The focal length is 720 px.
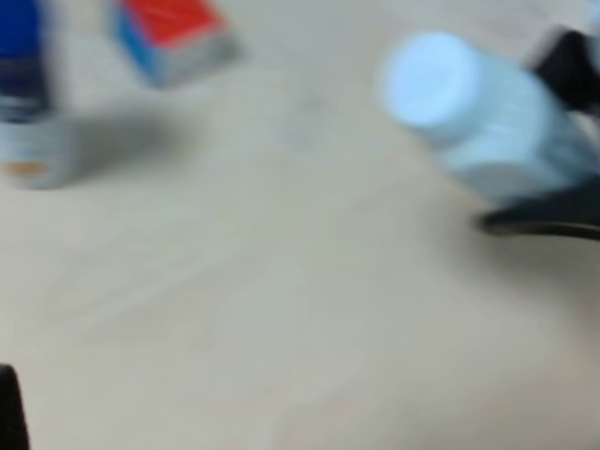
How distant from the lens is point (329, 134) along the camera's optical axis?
0.52 m

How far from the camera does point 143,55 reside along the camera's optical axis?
1.595ft

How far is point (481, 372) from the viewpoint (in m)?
0.47

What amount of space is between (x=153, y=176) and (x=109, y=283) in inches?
3.17

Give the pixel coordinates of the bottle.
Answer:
(492, 119)

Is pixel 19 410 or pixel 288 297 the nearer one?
pixel 19 410

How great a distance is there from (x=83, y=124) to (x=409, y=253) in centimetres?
23.8

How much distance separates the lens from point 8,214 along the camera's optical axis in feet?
1.51

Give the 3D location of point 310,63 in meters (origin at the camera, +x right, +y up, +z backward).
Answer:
(0.008, 0.121, -0.541)

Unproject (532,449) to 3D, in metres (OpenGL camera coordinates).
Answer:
(0.147, -0.142, -0.458)

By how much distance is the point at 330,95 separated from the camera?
53.3 cm

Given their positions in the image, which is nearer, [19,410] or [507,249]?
[19,410]

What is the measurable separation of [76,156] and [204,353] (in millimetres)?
152

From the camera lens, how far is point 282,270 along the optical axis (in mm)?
482

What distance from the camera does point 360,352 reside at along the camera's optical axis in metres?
0.46

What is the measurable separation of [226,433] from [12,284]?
0.16 meters

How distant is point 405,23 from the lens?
22.60 inches
